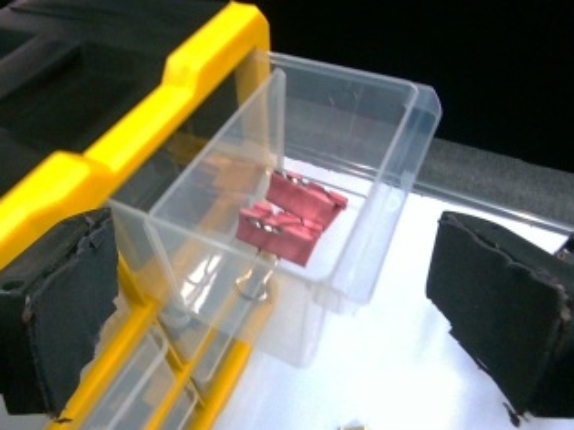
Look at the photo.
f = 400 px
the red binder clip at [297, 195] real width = 2 cm.
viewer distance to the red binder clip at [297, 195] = 22 cm.
